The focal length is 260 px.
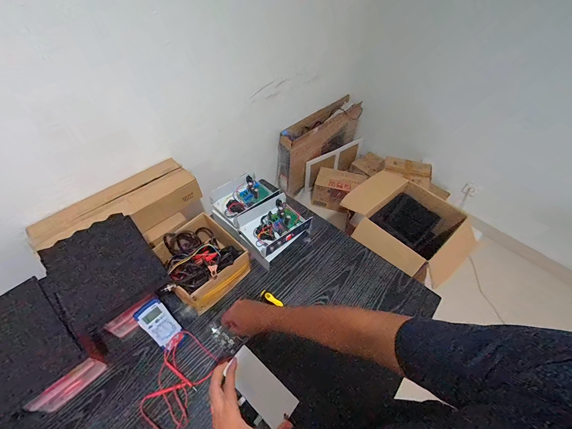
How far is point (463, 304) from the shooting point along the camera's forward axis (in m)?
1.744

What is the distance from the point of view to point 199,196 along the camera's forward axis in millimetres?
1103

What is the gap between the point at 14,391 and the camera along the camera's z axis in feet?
1.746

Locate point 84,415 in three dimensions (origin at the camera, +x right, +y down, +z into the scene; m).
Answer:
(-0.446, 0.445, 0.570)

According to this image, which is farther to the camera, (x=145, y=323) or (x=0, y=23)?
(x=0, y=23)

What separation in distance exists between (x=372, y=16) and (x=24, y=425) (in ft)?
5.532

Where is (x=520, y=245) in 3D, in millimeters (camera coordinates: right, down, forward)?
(1641, 217, 1806)

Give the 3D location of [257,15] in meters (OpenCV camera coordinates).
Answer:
(-0.152, -1.067, 1.380)

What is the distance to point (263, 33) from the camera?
4.719 ft

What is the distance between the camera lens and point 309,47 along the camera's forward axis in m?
1.537

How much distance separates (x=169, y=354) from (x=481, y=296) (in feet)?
6.216

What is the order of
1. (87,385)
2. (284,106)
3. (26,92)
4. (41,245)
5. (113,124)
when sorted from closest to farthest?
(87,385)
(41,245)
(26,92)
(113,124)
(284,106)

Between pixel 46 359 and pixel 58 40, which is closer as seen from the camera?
pixel 46 359

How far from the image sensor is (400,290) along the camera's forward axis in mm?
789

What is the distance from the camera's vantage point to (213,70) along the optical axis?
1358mm

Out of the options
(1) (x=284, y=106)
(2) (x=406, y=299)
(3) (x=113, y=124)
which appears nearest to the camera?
(2) (x=406, y=299)

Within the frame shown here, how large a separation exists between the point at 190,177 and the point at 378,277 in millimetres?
819

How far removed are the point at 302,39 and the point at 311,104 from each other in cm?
36.5

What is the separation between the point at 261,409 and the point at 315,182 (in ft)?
4.964

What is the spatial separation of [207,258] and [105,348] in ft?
1.062

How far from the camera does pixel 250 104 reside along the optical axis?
4.992ft

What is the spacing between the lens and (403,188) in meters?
1.144

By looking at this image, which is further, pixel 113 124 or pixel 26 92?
pixel 113 124
